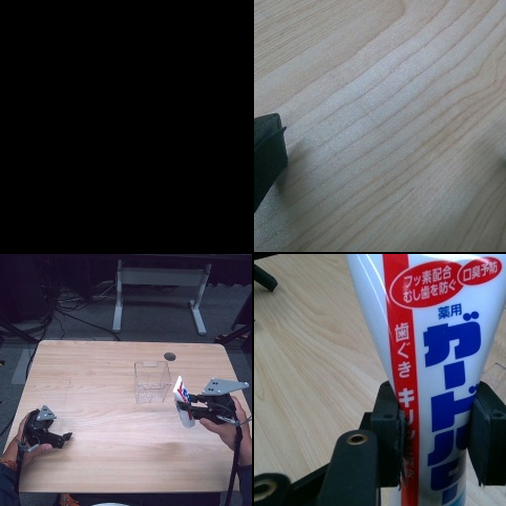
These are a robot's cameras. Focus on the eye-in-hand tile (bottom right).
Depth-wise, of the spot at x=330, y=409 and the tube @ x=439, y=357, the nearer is the tube @ x=439, y=357.
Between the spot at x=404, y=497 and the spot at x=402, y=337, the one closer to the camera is the spot at x=402, y=337.
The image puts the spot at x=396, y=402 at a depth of 0.082 m.
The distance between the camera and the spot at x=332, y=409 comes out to 0.292 m.
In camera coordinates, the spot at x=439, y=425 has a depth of 0.082 m.
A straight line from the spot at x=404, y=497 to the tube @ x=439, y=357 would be 0.059 m long.
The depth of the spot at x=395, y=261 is 0.062 m.
